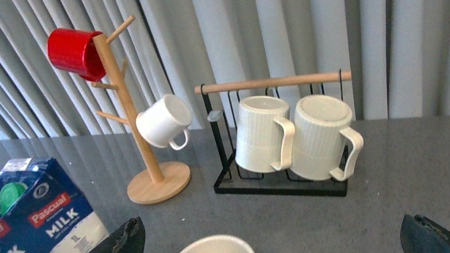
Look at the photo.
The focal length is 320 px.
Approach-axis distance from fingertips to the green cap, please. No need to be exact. Approx. 193 millimeters.
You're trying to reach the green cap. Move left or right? Left.
